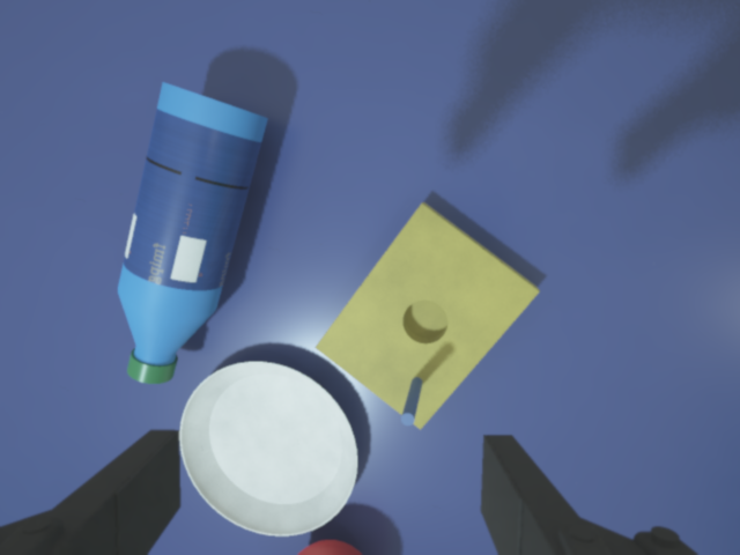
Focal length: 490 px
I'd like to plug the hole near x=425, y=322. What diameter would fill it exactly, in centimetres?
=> 2.9
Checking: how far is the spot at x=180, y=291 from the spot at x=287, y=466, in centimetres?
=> 15.7
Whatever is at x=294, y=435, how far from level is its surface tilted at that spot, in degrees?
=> 0
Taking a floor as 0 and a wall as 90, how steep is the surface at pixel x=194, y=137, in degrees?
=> 16
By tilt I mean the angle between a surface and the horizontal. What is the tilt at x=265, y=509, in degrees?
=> 43
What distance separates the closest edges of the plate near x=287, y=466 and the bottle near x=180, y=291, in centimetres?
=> 1.8
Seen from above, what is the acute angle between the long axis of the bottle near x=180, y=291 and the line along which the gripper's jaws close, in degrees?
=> 72
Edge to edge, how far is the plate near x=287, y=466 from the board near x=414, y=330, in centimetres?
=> 1.8
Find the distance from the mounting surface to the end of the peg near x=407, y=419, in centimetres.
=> 5.3
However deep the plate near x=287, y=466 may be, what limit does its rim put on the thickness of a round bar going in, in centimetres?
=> 13.0
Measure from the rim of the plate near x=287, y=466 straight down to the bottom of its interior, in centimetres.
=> 1.6
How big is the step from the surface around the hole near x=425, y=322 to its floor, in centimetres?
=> 1.3
